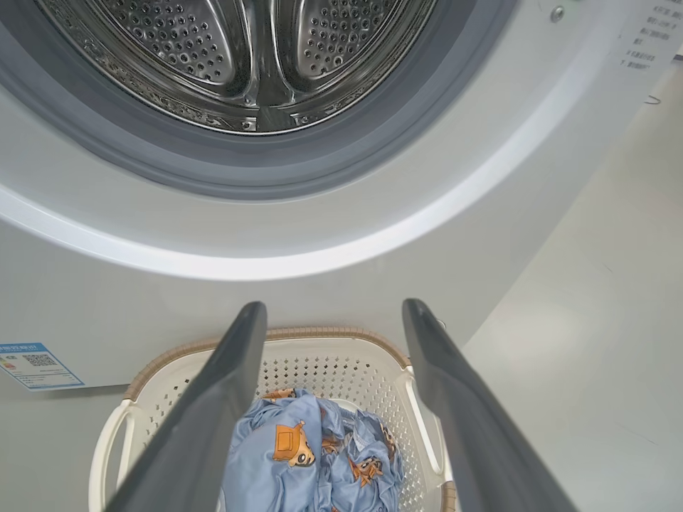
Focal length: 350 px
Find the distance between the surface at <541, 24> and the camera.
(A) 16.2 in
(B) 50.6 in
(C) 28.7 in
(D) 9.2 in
(D)
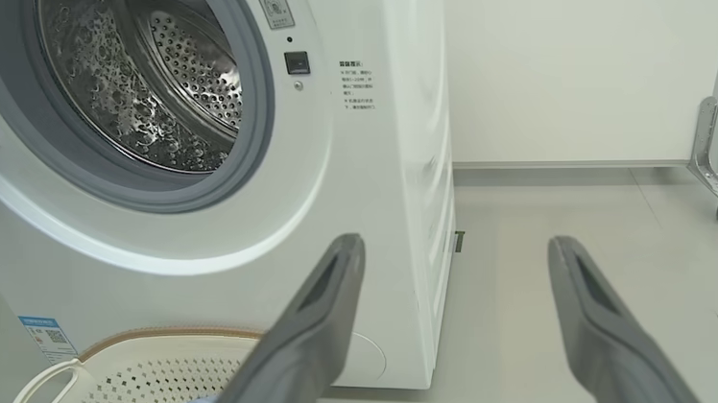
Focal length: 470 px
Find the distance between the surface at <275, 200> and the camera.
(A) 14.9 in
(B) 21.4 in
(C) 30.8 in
(B)
